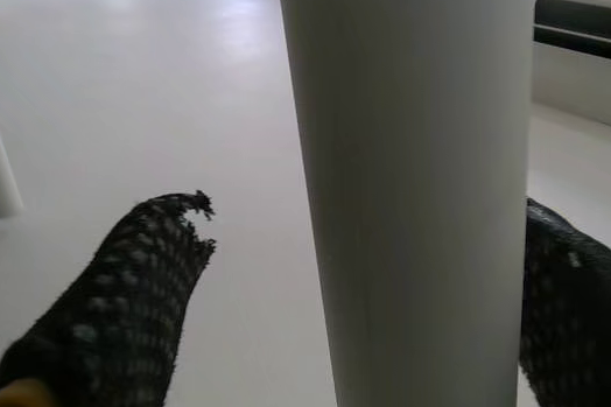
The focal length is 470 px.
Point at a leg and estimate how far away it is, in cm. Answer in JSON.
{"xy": [407, 176], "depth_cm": 6.7}
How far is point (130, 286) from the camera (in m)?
0.067
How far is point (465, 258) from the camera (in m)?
0.068
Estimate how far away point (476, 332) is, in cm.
7.2
